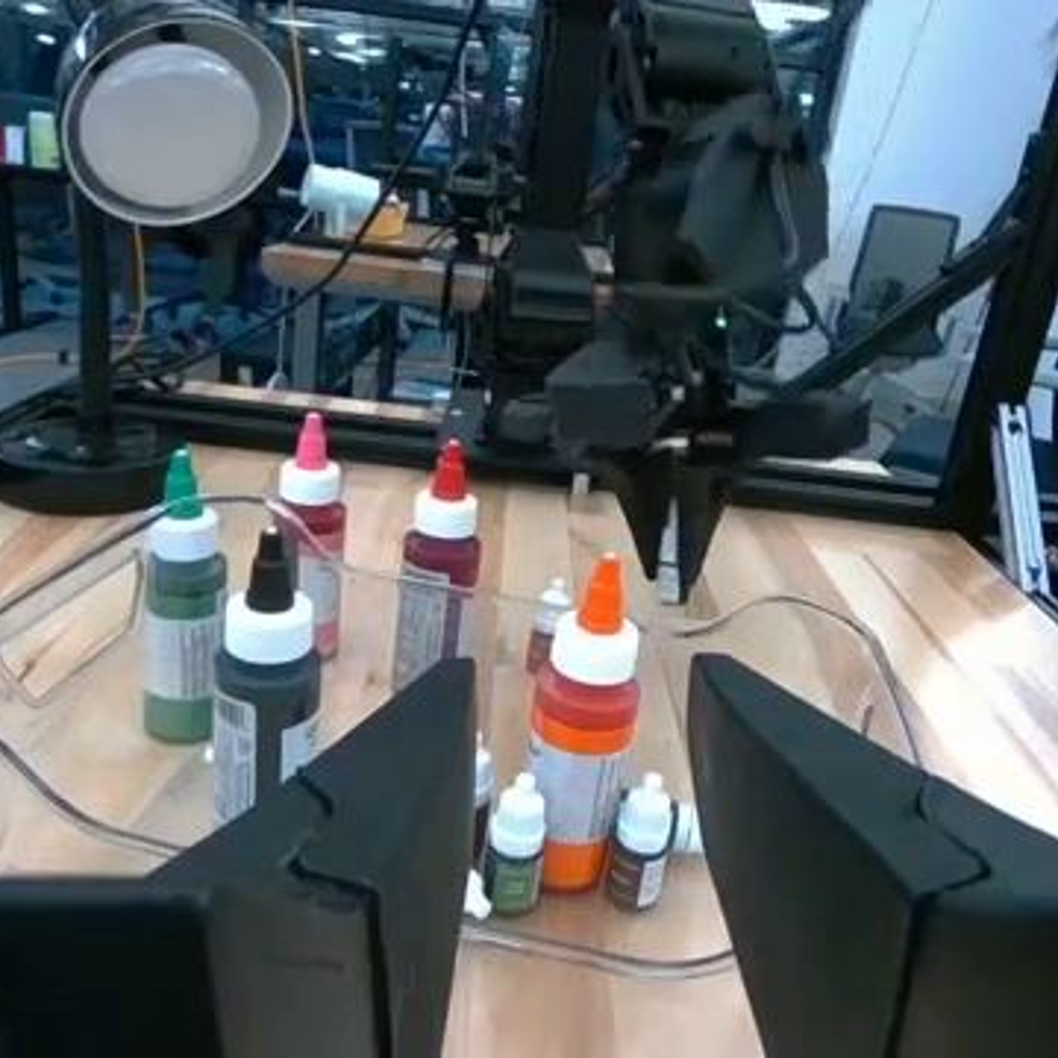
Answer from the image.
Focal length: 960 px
**Write the position of the green bottle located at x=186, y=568 relative to the camera as x, y, z, in millimeters, using the axes x right, y down, z forward.**
-123, 11, 366

